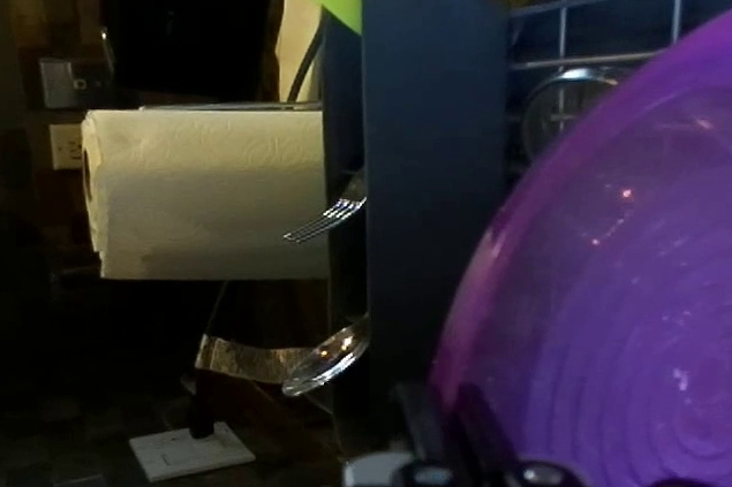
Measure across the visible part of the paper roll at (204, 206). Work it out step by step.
Physical span: about 13.5 cm
Endpoints: (204, 109), (205, 278)
Apparent span = sqrt((205 - 204)^2 + (278 - 109)^2) = 169 px
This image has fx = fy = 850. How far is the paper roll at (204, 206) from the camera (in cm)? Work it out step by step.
Distance = focal length * physical span / apparent span = 850 * 13.5 / 169 = 67.9 cm
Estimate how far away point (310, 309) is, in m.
1.110
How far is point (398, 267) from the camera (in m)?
0.514
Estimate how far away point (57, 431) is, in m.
1.048
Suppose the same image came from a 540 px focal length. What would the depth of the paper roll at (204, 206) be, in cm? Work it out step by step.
Distance = focal length * physical span / apparent span = 540 * 13.5 / 169 = 43.1 cm
